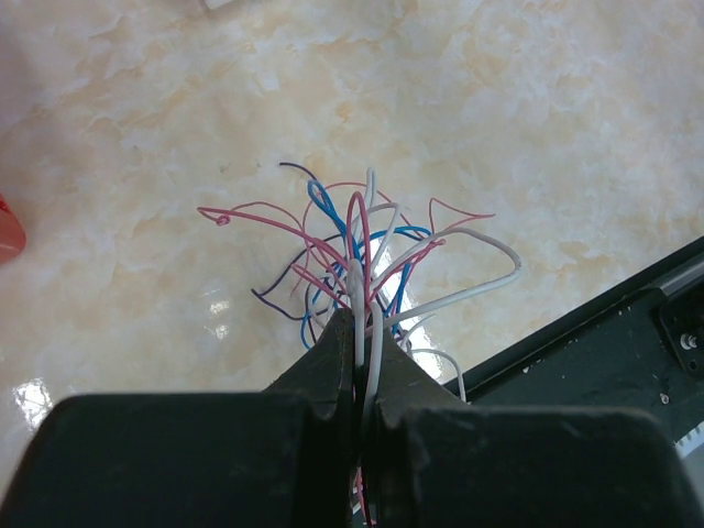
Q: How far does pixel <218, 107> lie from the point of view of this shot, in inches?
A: 11.3 inches.
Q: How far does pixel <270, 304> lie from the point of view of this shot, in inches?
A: 11.0 inches.
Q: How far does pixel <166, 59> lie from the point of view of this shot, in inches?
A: 11.1 inches.
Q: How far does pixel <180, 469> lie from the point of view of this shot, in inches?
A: 1.2 inches.
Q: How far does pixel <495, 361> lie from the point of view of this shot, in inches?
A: 12.5 inches.
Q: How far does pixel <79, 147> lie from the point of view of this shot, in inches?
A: 10.3 inches.
